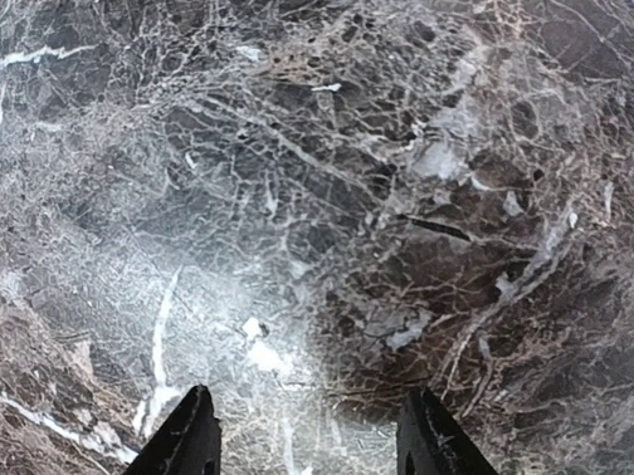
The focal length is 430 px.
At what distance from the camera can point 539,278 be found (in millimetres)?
113

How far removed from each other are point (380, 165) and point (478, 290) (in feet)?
0.151

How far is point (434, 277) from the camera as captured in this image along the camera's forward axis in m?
0.120

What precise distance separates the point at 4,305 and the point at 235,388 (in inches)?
4.89

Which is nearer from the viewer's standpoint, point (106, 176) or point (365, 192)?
point (365, 192)

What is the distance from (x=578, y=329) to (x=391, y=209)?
0.222 ft

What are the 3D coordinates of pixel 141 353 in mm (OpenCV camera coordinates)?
(-64, 43, 146)

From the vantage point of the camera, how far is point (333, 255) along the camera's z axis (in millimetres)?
127

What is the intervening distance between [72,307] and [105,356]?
24 millimetres

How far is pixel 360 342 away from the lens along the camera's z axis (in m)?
0.126

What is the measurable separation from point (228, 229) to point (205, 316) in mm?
30

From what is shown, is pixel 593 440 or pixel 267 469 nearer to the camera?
pixel 593 440

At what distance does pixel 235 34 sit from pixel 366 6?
0.144 ft

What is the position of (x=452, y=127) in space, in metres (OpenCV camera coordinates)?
(0.039, -0.031, 0.116)

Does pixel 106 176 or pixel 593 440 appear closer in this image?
pixel 593 440

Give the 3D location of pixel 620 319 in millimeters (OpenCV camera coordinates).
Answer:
(92, 26, 107)

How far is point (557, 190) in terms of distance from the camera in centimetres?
11.0

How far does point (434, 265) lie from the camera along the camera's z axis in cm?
12.0

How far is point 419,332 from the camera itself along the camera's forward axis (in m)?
0.122

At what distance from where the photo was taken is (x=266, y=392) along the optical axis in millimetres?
134

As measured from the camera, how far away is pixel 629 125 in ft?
0.338
